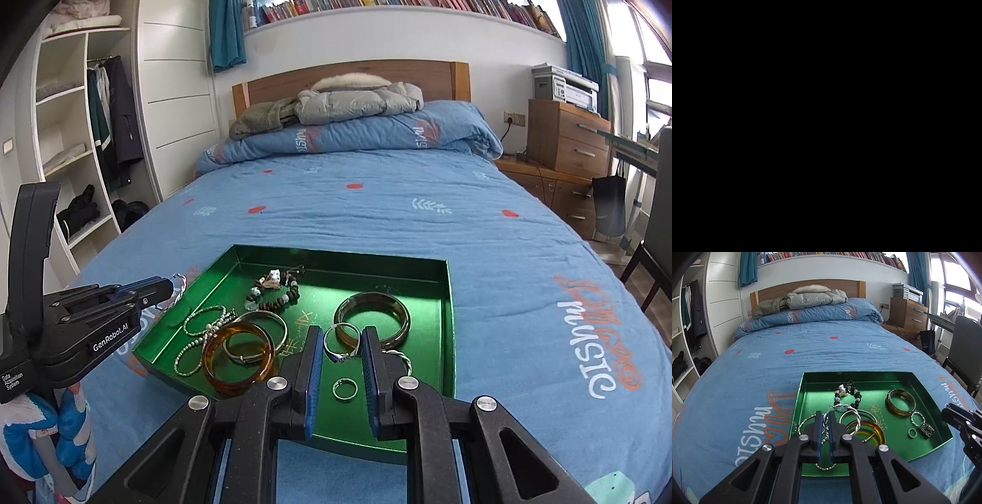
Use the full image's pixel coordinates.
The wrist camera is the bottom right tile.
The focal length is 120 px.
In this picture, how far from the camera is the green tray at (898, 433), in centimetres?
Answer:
17.5 centimetres
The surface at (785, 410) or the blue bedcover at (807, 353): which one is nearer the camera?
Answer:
The surface at (785, 410)
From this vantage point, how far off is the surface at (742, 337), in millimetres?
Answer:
881 millimetres
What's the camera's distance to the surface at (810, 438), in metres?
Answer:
0.079 metres
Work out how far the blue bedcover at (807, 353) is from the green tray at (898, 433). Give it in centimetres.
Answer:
39.3 centimetres
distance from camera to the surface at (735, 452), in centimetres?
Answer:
14.5 centimetres
